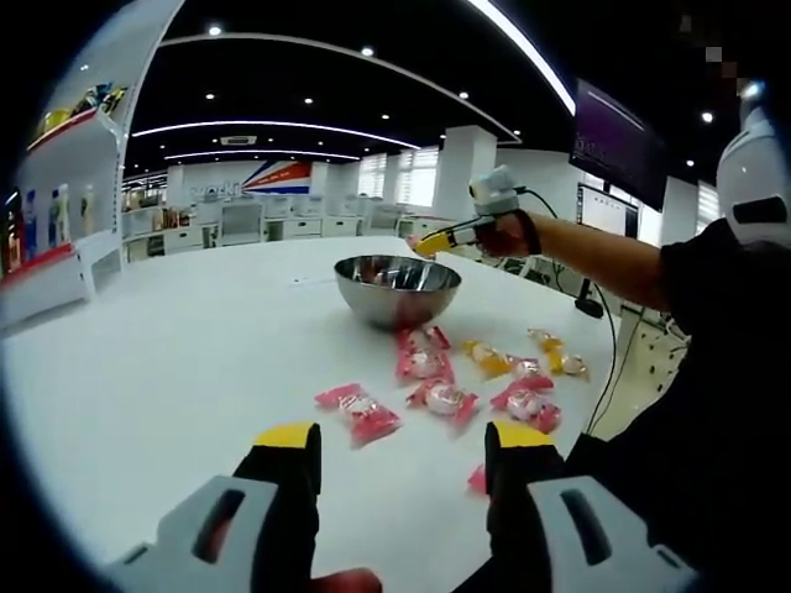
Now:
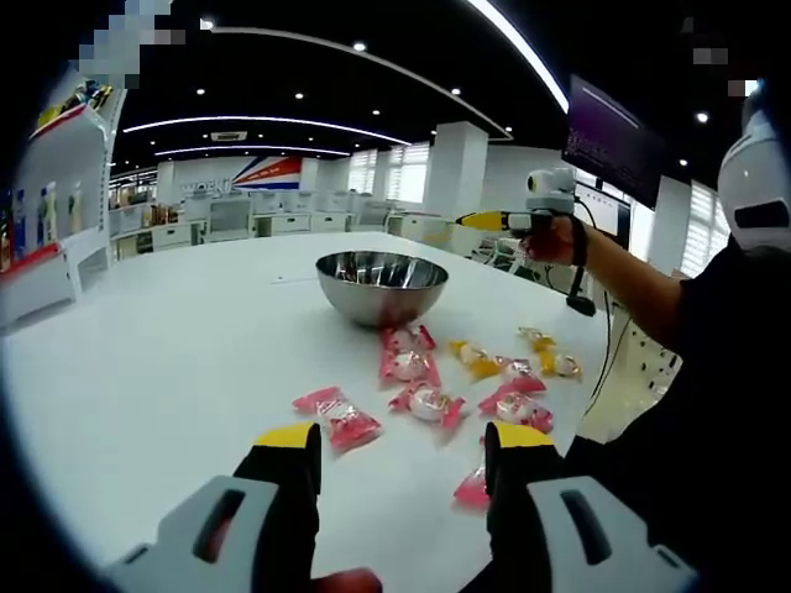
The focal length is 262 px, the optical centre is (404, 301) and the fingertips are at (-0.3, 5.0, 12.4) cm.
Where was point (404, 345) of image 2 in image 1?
[420, 344]
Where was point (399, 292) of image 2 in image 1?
[414, 294]
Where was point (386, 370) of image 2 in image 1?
[403, 367]
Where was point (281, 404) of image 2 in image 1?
[299, 400]
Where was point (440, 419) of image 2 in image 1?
[455, 413]
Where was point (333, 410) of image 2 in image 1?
[354, 404]
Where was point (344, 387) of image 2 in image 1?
[364, 384]
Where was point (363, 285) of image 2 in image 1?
[380, 288]
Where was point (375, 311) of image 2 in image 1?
[391, 313]
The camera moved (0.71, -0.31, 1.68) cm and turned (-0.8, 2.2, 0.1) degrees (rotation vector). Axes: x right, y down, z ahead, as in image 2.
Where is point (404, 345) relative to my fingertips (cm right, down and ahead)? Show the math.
In image 1: (420, 344)
Lens distortion: small
Without the rotation = (420, 344) rotated by (0.8, -2.2, -0.1) degrees = (410, 340)
Disparity in x = 410 − 404 = 6 px, too small to triangulate
Depth ≈ 33.3 cm
Right of the camera = (x − centre x) × depth ÷ focal length = (404 − 404) × 33.3 ÷ 262 = 0.0 cm
Down from the camera = (y − centre y) × depth ÷ focal length = (345 − 301) × 33.3 ÷ 262 = 5.6 cm
Offset = (right, down, depth) − fingertips = (0.0, 5.6, 33.3) − (-0.3, 5.0, 12.4) = (0.3, 0.6, 20.9) cm
Would the fingertips close on that exact spot? no
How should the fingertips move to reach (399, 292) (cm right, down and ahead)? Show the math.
In image 1: (414, 294)
Lens distortion: small
Without the rotation = (414, 294) rotated by (0.8, -2.2, -0.1) degrees = (404, 290)
Disparity in x = 404 − 399 = 5 px, too small to triangulate
Depth ≈ 30.8 cm
Right of the camera = (x − centre x) × depth ÷ focal length = (399 − 404) × 30.8 ÷ 262 = -0.6 cm
Down from the camera = (y − centre y) × depth ÷ focal length = (292 − 301) × 30.8 ÷ 262 = -1.1 cm
Offset = (right, down, depth) − fingertips = (-0.6, -1.1, 30.8) − (-0.3, 5.0, 12.4) = (-0.3, -6.1, 18.4) cm
Would the fingertips close on that exact spot? no
